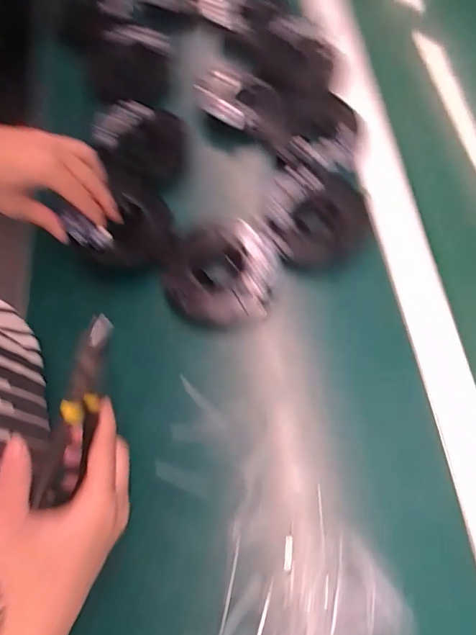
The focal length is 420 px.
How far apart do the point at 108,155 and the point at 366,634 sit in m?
0.467

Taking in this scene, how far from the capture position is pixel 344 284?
0.390 metres

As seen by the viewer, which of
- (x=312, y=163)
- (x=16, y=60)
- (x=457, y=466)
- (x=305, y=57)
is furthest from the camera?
(x=16, y=60)

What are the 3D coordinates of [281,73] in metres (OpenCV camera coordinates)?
(0.048, -0.270, 0.470)

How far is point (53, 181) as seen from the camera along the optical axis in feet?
1.091

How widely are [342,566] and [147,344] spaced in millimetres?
230

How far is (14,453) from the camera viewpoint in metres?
0.249

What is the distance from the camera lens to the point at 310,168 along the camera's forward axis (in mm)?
419

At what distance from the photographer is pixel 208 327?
38.0 centimetres

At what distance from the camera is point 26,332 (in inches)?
13.94

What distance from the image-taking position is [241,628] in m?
0.297

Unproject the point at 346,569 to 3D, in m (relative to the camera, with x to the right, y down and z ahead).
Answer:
(0.078, 0.180, 0.304)

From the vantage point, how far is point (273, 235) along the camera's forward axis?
396 millimetres

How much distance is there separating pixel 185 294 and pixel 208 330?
3.9 centimetres

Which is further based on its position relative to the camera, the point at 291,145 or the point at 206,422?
the point at 291,145

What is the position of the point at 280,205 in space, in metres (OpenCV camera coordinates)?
(0.041, -0.108, 0.409)

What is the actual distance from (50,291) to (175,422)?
16.5cm

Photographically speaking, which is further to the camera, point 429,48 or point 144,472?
point 429,48

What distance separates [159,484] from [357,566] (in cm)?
15.7

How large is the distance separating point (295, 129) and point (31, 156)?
0.855 ft

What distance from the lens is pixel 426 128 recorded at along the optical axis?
91.4 cm

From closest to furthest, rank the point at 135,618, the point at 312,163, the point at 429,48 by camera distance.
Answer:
the point at 135,618 → the point at 312,163 → the point at 429,48
